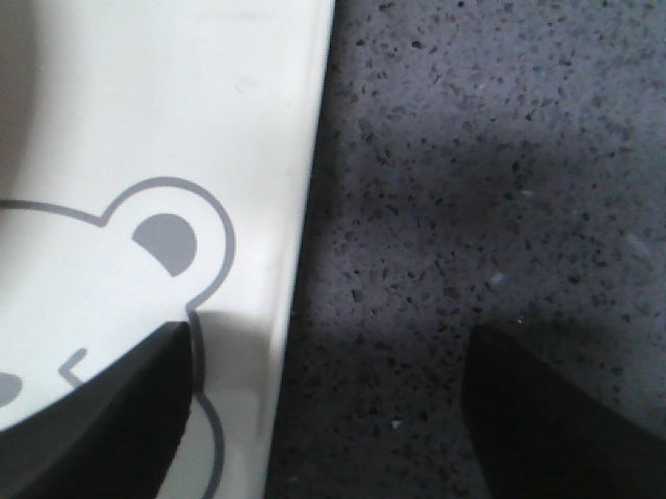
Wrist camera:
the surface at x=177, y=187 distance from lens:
13.2cm
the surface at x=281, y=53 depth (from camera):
13.7cm
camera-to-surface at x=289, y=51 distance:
13.8cm
